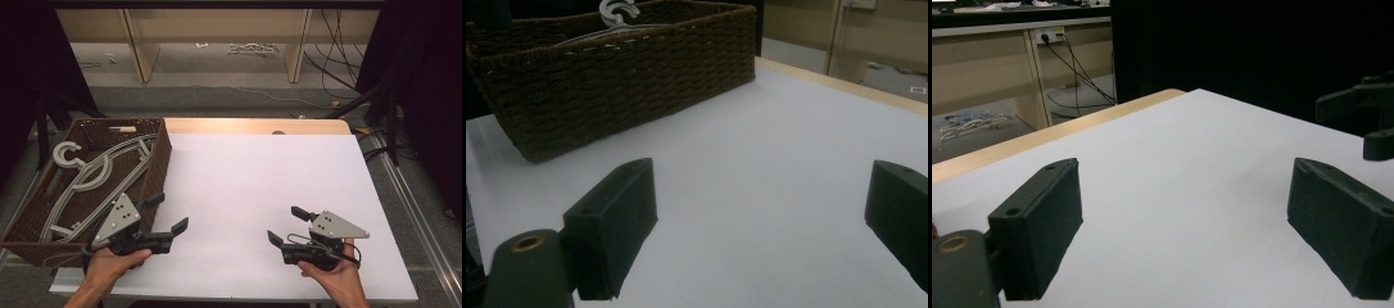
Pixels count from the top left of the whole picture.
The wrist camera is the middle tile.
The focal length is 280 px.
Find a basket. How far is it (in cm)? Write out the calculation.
Location: (623, 71)
Endpoints: (481, 94), (754, 62)
Apparent size = sqrt((754 - 481)^2 + (94 - 62)^2) = 275 px
Actual size: about 37.9 cm
Distance = focal length * actual size / apparent size = 280 * 37.9 / 275 = 38.6 cm
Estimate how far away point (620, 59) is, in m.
0.347
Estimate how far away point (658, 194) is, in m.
0.285
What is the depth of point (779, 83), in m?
0.507
